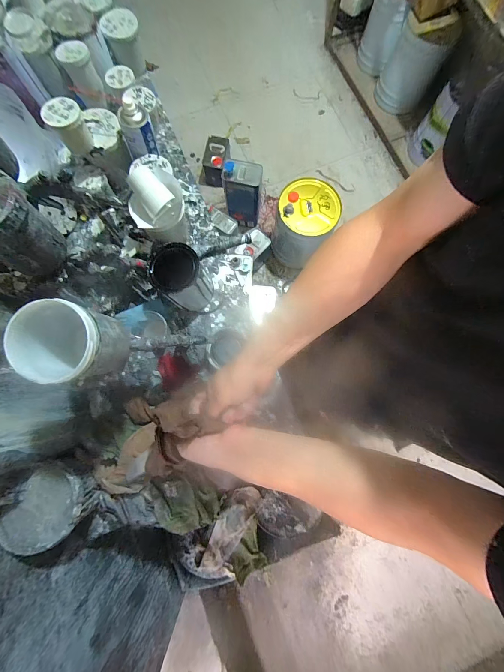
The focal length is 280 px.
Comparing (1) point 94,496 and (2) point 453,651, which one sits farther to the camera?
(2) point 453,651

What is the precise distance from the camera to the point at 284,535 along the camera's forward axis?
92.7 cm

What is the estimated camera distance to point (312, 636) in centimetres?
119.4

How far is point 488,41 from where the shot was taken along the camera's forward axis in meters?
1.054

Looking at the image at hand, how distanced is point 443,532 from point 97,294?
0.753 m

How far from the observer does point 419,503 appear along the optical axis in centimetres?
28.0

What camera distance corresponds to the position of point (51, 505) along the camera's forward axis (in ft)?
1.556

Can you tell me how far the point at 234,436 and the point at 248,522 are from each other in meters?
0.673

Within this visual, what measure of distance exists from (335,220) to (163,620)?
1453 millimetres

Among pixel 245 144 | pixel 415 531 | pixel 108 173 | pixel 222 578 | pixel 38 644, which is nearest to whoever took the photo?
pixel 415 531

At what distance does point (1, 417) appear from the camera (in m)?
0.409

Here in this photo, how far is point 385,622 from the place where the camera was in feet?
3.971

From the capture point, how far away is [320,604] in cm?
123.6

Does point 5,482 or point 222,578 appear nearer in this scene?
point 5,482

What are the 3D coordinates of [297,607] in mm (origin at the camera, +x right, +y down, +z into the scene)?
(198, 1193, 1223)

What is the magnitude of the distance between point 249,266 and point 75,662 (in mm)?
1095

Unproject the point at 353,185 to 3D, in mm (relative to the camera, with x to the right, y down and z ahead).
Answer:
(554, -824, 1524)

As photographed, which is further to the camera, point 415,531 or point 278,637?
point 278,637

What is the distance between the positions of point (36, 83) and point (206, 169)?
34.64 inches

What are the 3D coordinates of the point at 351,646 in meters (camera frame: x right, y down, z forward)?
(0.425, 1.322, 1.188)

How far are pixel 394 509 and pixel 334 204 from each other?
117.4 centimetres

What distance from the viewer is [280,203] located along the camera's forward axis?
1158mm

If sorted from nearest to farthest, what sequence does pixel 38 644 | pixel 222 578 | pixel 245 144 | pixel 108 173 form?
1. pixel 38 644
2. pixel 108 173
3. pixel 222 578
4. pixel 245 144
